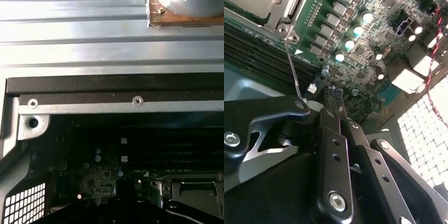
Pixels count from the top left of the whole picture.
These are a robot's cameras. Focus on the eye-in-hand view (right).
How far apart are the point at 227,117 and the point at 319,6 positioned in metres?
0.133

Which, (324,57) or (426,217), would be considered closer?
(426,217)

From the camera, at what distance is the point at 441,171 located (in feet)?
0.469

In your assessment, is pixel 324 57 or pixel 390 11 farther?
pixel 324 57

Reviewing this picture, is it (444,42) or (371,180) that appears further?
(444,42)

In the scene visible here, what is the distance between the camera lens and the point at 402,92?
213 mm

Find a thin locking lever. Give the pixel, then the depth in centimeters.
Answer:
(292,67), 19.7 centimeters

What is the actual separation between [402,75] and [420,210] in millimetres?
119

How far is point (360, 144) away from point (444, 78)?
108 millimetres

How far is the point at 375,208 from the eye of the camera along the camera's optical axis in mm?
75

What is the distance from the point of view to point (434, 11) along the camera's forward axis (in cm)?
15.8

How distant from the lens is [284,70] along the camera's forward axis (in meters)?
0.208

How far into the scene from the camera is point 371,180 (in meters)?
0.083

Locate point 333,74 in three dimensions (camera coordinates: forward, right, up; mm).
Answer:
(211, -3, 38)

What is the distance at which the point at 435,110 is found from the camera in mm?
168

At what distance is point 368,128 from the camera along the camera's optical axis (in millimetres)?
237

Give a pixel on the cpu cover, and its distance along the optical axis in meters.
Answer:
[292,3], 0.164 meters

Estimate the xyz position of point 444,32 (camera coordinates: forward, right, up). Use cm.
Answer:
(17.5, 8.5, 6.3)

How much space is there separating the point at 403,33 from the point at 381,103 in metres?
0.074
